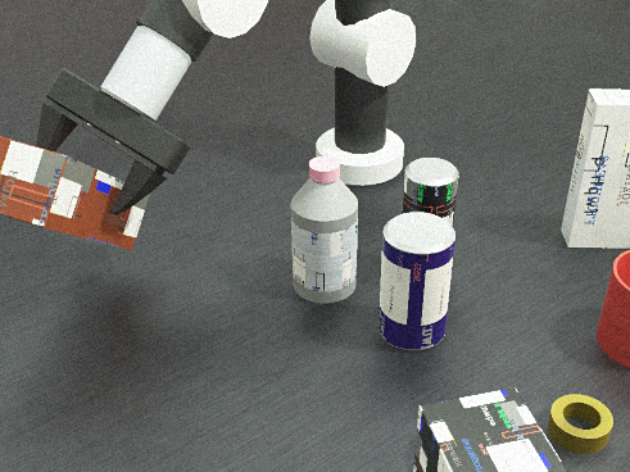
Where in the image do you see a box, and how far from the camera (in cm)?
(620, 167), 88.7 cm

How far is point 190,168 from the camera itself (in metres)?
1.105

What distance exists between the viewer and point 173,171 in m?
0.802

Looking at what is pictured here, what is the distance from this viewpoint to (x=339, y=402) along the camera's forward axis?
2.457ft

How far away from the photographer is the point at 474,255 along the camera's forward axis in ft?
3.071

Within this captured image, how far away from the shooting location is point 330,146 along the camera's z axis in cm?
107.9

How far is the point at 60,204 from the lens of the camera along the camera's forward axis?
28.54 inches

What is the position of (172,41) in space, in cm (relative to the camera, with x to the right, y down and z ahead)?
(-13.2, -18.0, 78.5)

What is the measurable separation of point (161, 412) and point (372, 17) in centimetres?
50.5

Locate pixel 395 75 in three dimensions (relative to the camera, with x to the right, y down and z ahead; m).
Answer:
(0.097, -0.193, 1.008)

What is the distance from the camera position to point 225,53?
1.434 m

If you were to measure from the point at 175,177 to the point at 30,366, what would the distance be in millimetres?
365

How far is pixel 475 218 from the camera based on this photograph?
3.280 ft

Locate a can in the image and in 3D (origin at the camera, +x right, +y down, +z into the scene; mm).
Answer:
[415, 280], at (90, 40, 753)
